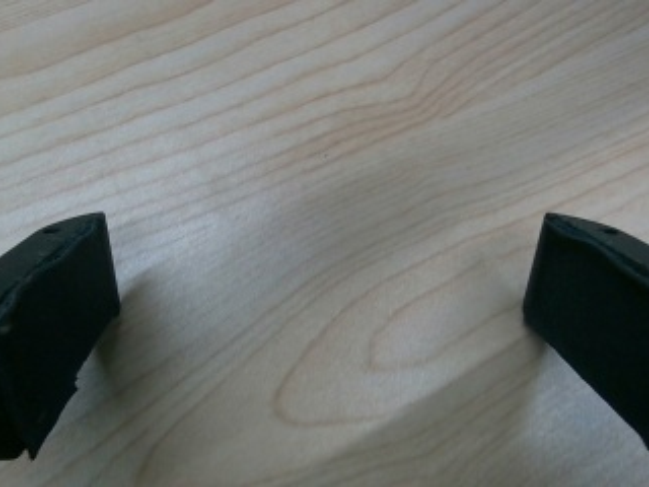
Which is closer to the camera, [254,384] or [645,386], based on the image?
[645,386]

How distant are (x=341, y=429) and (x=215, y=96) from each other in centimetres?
8.7

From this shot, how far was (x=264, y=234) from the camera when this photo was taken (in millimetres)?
101

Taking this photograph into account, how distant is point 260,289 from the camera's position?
0.314ft

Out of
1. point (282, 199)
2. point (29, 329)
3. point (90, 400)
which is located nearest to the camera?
point (29, 329)

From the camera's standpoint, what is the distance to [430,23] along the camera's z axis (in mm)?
133

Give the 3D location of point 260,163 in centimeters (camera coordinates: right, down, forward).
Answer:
(-1.6, -2.0, 10.9)

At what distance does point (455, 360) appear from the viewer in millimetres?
93

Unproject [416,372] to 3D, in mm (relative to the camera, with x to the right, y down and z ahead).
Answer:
(19, 26, 92)

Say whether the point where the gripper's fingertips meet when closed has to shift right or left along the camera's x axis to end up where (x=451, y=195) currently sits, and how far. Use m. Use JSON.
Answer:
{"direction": "right", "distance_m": 0.029}

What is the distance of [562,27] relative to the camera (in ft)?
0.446

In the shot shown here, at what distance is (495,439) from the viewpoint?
0.288 ft

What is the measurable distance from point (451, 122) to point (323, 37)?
0.044 m

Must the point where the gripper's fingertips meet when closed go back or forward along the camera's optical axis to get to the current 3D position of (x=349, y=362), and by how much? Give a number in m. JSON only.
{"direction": "back", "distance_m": 0.021}

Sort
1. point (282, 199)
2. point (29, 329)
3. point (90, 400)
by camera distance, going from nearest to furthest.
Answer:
1. point (29, 329)
2. point (90, 400)
3. point (282, 199)

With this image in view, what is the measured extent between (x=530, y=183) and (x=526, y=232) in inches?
0.55

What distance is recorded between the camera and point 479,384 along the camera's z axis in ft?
0.301

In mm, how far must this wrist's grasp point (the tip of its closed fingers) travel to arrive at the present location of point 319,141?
28

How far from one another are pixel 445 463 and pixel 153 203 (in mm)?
83

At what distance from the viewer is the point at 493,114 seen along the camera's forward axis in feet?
0.395

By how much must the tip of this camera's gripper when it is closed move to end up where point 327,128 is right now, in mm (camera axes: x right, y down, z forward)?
(0, -32, 2)

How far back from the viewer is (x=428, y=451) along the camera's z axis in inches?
3.38

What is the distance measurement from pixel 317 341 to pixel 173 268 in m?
0.036

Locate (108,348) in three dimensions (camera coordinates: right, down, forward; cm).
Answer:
(-4.5, 2.2, 8.8)

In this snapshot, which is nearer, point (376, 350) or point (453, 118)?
point (376, 350)

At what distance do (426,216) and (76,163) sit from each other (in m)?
0.087

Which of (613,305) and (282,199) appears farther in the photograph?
(282,199)
